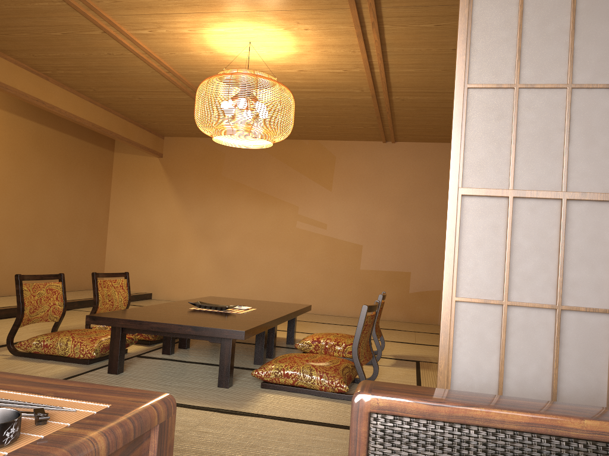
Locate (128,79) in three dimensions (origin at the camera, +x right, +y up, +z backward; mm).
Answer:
(-1824, 1644, -5453)

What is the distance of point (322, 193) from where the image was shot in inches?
298

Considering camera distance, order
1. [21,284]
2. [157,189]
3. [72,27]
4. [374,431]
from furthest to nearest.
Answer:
[157,189], [72,27], [21,284], [374,431]

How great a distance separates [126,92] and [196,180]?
7.32 feet

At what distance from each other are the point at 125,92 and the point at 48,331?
110 inches

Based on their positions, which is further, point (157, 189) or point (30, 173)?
point (157, 189)

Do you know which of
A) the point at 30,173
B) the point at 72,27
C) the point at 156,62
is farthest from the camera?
the point at 30,173

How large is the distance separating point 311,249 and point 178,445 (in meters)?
5.51

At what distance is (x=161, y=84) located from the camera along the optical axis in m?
5.51

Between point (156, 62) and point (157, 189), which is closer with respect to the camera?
point (156, 62)

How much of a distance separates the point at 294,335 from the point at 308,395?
170 cm

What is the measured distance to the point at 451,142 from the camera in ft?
4.75

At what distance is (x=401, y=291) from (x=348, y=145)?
2.19 meters

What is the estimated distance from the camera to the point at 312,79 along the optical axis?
199 inches

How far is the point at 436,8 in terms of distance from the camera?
3499 millimetres

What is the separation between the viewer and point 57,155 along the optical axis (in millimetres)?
6986

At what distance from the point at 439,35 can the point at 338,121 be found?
268cm

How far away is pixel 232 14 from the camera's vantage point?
379 cm

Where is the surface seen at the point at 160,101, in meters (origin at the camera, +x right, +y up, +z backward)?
(-1.69, 1.61, -6.19)

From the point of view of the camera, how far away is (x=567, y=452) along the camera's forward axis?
97cm

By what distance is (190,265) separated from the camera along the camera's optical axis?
7915mm

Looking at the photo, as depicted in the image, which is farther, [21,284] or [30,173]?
[30,173]

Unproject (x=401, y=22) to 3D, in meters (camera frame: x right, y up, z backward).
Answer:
(0.69, 1.53, -3.74)
